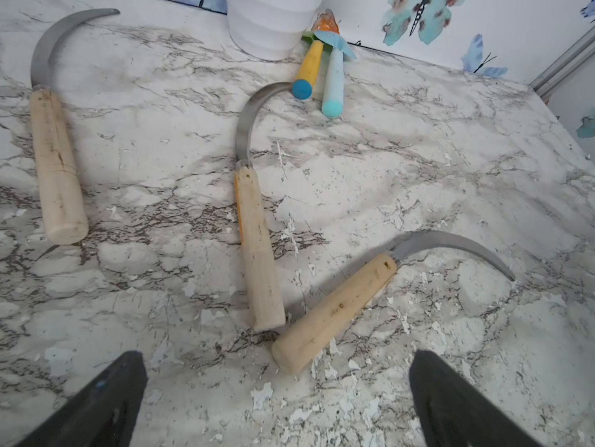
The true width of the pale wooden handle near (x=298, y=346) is 2.4 cm.
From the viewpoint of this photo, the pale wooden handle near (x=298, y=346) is 18.1 cm away.
